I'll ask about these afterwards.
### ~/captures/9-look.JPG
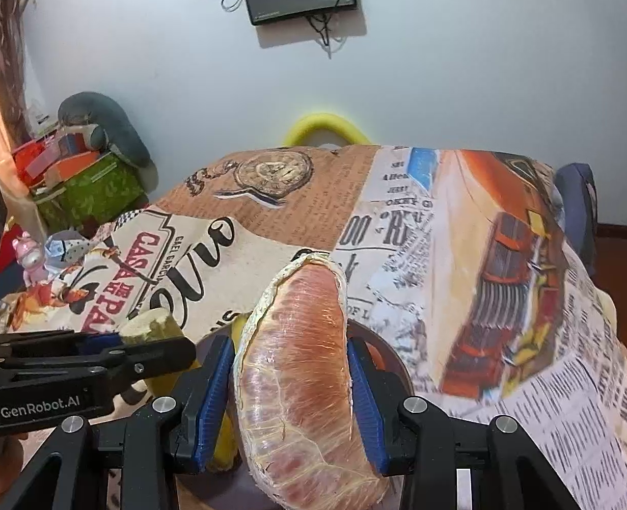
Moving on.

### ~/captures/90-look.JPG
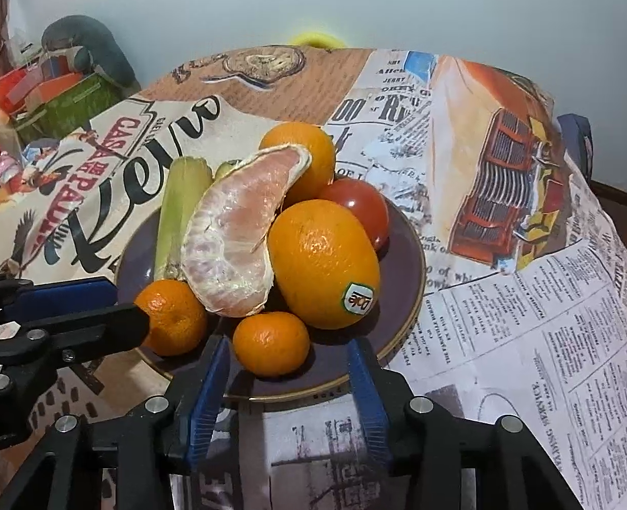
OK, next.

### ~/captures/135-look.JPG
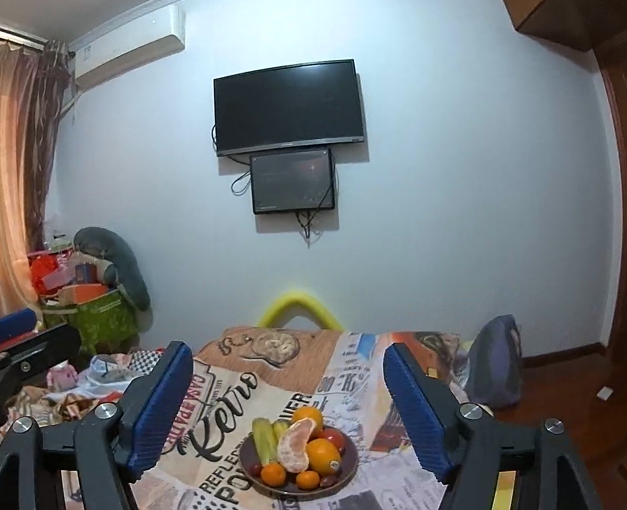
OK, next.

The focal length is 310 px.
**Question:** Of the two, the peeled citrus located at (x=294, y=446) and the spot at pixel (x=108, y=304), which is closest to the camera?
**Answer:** the peeled citrus located at (x=294, y=446)

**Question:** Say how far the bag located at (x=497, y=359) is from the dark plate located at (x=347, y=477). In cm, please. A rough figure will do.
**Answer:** 123 centimeters

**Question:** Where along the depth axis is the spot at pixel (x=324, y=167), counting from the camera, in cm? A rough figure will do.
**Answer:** 142 centimeters

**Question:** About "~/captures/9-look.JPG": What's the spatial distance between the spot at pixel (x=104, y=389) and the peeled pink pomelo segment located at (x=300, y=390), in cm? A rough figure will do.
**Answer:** 7 centimeters

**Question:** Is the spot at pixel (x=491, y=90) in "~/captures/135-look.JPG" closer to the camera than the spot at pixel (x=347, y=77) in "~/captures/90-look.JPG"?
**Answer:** no

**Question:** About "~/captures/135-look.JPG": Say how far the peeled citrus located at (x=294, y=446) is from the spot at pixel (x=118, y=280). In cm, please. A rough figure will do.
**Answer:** 156 centimeters

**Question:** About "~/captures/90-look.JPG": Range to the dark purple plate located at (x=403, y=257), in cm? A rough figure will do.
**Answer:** 19 centimeters

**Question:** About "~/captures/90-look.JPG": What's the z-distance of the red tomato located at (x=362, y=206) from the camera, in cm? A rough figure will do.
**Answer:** 18 centimeters

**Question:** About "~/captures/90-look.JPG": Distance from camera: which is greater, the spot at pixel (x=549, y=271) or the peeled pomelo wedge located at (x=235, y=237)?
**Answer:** the spot at pixel (x=549, y=271)

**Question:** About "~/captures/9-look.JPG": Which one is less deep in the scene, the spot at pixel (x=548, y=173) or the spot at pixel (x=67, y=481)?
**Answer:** the spot at pixel (x=67, y=481)

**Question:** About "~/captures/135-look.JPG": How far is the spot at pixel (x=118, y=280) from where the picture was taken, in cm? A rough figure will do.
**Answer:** 153 centimeters

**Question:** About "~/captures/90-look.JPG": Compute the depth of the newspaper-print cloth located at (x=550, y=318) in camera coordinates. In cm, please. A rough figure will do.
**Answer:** 16 centimeters

